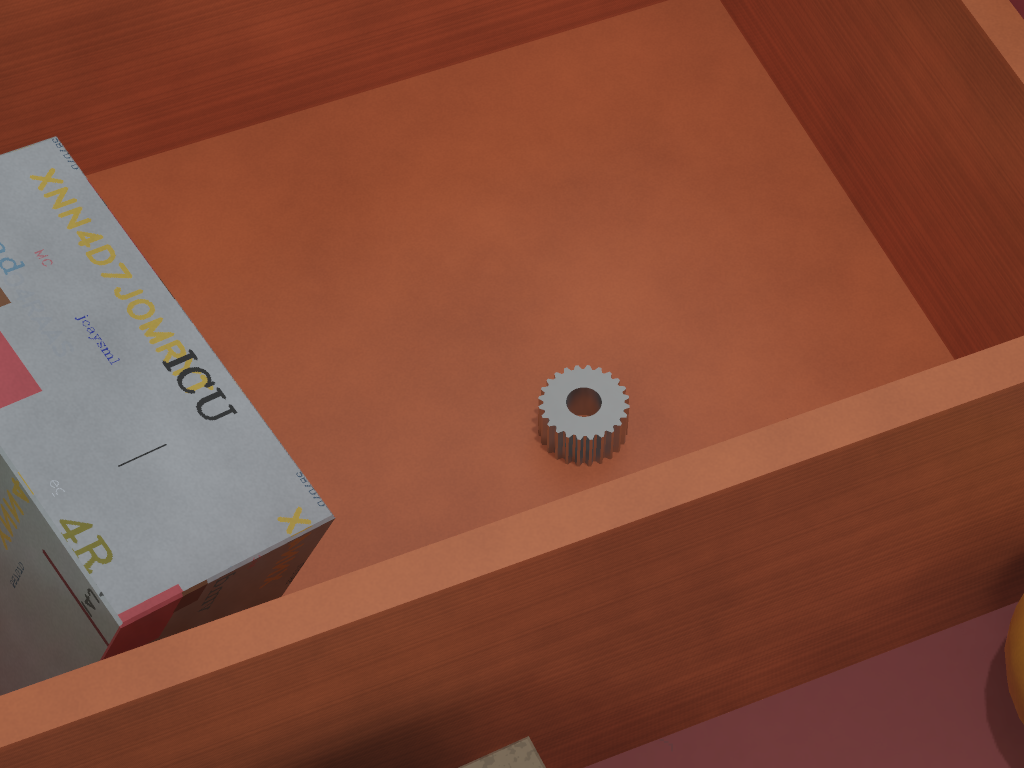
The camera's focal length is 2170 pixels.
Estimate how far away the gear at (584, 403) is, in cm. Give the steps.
Real size ≈ 2.7 cm
Edges: (584, 368), (584, 462)
Apparent size = 462 - 368 = 94 px
Depth = focal length * real size / apparent size = 2170 * 2.7 / 94 = 62.3 cm
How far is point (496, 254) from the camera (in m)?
0.675
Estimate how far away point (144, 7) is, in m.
0.648
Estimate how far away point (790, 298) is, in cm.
66.5
